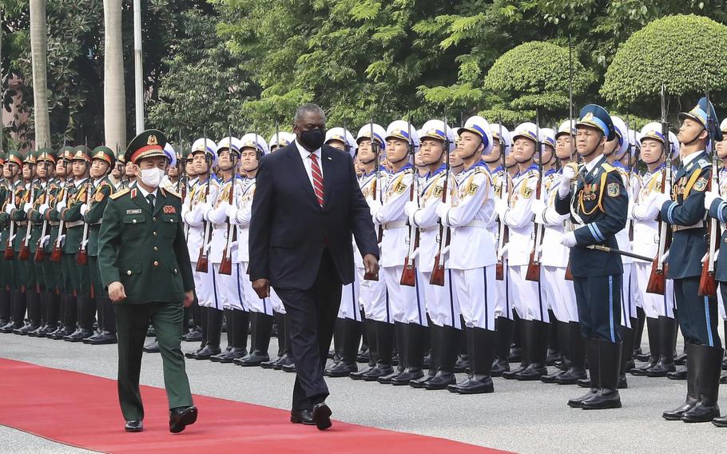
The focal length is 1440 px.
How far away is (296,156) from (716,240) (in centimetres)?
273

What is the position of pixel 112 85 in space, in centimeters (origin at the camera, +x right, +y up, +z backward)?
(-424, 239, -2436)

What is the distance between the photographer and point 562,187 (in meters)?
9.98

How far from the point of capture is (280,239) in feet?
30.1

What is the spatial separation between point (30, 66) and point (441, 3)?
624 inches

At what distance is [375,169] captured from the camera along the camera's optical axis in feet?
42.0

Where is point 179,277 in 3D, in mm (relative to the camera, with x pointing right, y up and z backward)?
(-1180, -325, -9250)

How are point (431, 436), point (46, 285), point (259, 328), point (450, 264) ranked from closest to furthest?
point (431, 436)
point (450, 264)
point (259, 328)
point (46, 285)

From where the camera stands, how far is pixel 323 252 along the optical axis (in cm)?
921

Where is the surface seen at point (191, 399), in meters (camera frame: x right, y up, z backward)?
(-1.07, -1.07, -8.96)

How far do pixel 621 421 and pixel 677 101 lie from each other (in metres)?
11.9

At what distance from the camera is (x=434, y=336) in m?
11.5

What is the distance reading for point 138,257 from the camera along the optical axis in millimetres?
9094

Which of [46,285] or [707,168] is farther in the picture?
[46,285]

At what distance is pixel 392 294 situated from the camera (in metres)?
12.0

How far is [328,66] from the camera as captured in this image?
25.7m

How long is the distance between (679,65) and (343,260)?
11718 mm

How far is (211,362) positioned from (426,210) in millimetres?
3241

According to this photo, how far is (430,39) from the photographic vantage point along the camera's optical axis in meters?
24.9

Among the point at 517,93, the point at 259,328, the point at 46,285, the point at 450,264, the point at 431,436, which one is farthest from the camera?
the point at 517,93

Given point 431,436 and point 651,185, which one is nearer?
point 431,436

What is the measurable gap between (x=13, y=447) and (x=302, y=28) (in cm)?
1948
